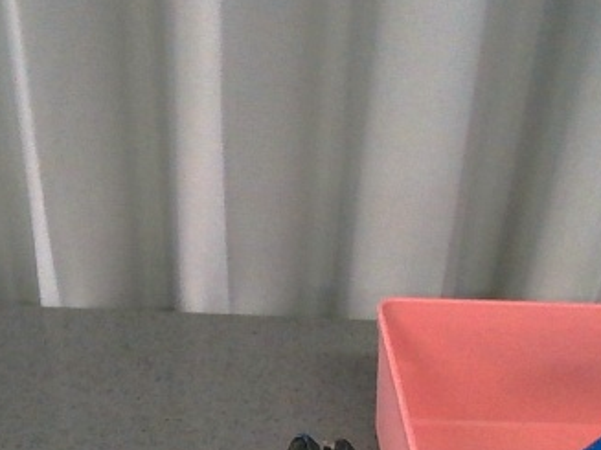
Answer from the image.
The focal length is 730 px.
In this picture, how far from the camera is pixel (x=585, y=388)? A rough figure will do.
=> 55 centimetres from the camera.
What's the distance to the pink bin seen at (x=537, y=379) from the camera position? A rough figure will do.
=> It's 55 centimetres away.
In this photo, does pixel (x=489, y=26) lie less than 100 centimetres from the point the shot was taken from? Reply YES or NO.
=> YES
